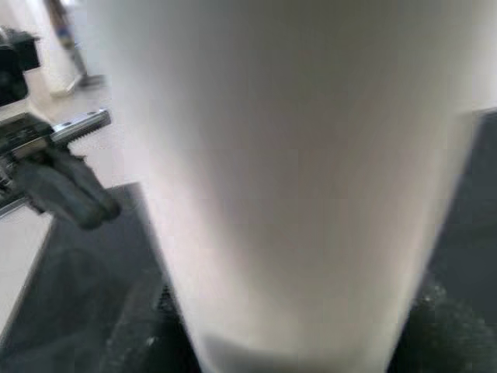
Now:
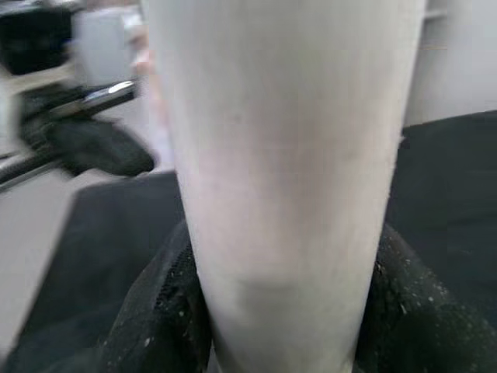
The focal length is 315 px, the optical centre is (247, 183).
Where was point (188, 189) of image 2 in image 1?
moved
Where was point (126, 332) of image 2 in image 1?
on the gripper
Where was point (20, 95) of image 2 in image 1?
out of view
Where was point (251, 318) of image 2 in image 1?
out of view
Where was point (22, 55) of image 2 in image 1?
out of view
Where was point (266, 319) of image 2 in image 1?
out of view
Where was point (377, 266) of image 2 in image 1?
on the gripper
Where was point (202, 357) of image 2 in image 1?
out of view
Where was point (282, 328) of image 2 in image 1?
out of view
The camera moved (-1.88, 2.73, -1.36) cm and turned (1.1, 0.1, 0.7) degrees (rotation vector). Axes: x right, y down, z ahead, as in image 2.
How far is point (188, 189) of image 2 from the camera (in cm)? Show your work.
Match in image 1: it moved, so can't triangulate
Estimated depth ≈ 5.5 cm
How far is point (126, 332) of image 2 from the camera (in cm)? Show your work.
Match in image 1: it moves with the camera, so can't triangulate
Estimated depth ≈ 5.5 cm
